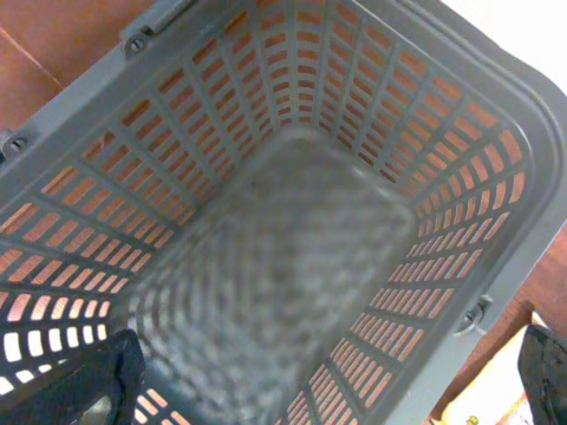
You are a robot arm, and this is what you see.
### Should the hand be moved left or right to match up with the grey basket located at (284, 195)?
left

### Approach-axis distance from fingertips to the grey basket located at (284, 195), please. Measure in inches. Just the number.
15

